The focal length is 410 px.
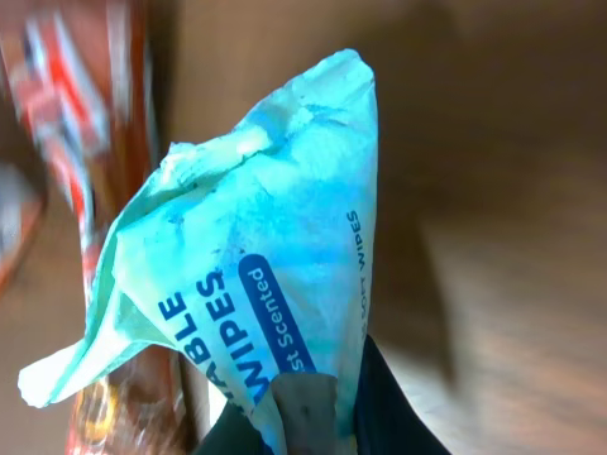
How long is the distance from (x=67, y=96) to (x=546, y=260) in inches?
5.40

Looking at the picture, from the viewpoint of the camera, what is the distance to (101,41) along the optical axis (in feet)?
0.363

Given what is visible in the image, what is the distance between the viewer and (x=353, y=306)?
2.85 inches

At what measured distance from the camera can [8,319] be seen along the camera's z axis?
0.580ft

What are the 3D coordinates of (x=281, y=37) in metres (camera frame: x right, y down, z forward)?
(-0.006, -0.056, 0.119)

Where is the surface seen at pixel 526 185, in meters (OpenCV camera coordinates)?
(0.059, -0.011, 0.109)

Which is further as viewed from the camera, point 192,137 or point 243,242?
point 192,137

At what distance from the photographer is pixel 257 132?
0.252ft

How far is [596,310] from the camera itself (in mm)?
109

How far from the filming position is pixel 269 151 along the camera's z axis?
76 mm

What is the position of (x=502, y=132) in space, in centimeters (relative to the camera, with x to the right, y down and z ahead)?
(5.3, -2.5, 10.8)

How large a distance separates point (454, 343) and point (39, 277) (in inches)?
6.28

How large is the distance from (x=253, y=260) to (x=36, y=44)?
92 mm

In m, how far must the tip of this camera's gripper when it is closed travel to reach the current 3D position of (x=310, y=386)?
0.034

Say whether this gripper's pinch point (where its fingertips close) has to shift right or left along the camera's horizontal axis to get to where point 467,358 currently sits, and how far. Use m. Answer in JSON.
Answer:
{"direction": "right", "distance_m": 0.049}

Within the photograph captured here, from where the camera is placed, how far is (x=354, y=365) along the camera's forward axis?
7.0 cm

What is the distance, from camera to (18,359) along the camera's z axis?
180mm

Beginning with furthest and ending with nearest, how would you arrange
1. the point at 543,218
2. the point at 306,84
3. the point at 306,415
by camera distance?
the point at 543,218 → the point at 306,84 → the point at 306,415

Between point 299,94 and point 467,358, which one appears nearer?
point 299,94

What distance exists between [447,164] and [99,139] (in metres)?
0.097

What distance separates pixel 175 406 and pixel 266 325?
0.339 feet

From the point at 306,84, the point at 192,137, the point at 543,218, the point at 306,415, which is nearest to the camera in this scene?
the point at 306,415

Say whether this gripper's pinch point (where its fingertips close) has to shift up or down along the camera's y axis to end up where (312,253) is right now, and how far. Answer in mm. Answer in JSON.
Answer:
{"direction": "up", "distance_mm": 30}

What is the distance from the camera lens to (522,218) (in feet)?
0.362

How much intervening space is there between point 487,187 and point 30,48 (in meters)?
0.128

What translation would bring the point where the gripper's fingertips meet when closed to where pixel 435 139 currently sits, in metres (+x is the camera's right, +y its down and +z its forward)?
(0.037, -0.059, 0.018)
